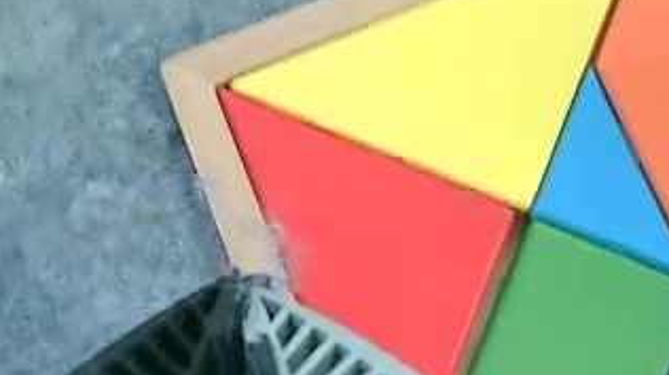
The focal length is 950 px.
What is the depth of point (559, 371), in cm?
18.8
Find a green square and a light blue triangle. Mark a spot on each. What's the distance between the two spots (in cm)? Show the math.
Green square: pixel (585, 327), depth ≈ 19.0 cm
Light blue triangle: pixel (593, 198), depth ≈ 19.6 cm
Gap across the image ≈ 2.6 cm
Depth gap = 19.6 - 19.0 = 0.6 cm
Distance = √(gap across the image² + depth gap²) = √(2.6² + 0.6²) = 2.7 cm
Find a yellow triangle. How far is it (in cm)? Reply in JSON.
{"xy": [458, 83], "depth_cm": 20.2}
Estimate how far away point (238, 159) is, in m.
0.202
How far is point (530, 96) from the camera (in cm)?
20.1
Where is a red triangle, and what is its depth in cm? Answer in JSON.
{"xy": [392, 251], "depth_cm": 19.6}
